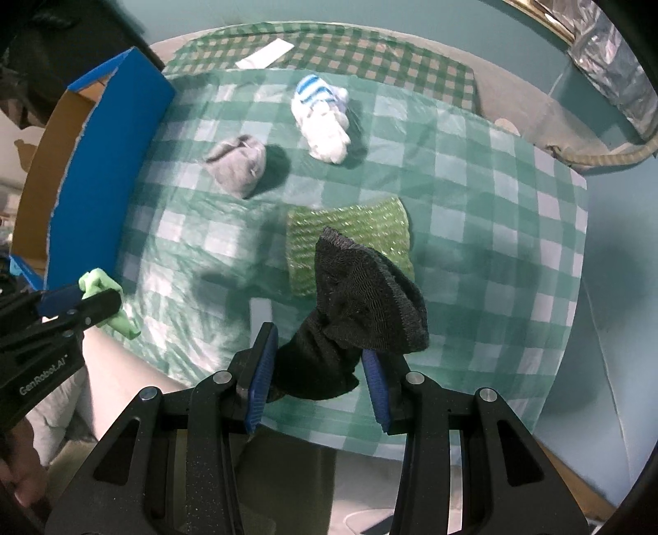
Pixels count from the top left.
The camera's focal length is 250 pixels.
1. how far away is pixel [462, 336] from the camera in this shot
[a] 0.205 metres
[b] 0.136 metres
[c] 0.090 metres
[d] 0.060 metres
[a] 0.205 metres
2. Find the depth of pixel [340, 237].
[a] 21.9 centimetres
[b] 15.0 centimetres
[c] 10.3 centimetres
[c] 10.3 centimetres
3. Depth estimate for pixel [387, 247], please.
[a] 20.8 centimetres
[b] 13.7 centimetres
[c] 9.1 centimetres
[a] 20.8 centimetres
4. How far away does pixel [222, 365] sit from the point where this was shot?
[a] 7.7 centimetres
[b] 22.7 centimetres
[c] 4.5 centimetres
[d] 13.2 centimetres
[b] 22.7 centimetres
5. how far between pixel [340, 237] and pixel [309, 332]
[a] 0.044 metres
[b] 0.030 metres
[a] 0.044 metres
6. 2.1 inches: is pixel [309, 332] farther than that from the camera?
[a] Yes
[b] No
[a] Yes
